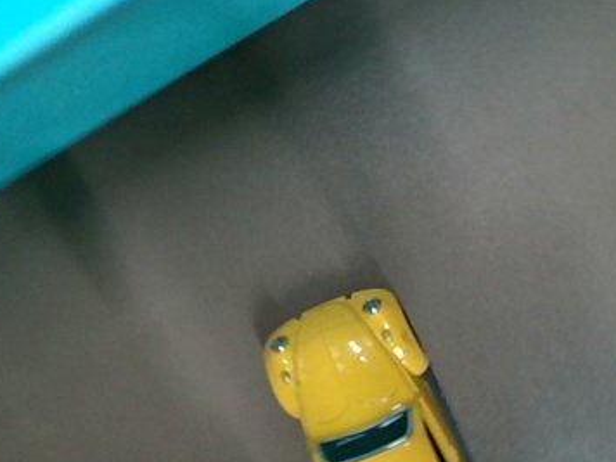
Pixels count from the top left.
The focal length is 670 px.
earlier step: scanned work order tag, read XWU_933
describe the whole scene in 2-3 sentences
A yellow toy car with rounded fenders sits on a plain grey-brown surface, with its rear cut off by the bottom of the frame. A blurry turquoise object with a straight edge fills the top left corner. Soft shadows fall on the surface, and the rest of it is empty.
The spot at (4, 116) and the yellow car at (385, 445): which of them is farther from the lens?
The yellow car at (385, 445)
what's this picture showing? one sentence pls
A close view from above of a toy car on a plain grey-brown surface, with part of a turquoise object in the corner.
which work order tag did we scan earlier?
The work order tag was XWU_933.
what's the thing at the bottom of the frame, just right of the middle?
a yellow toy car
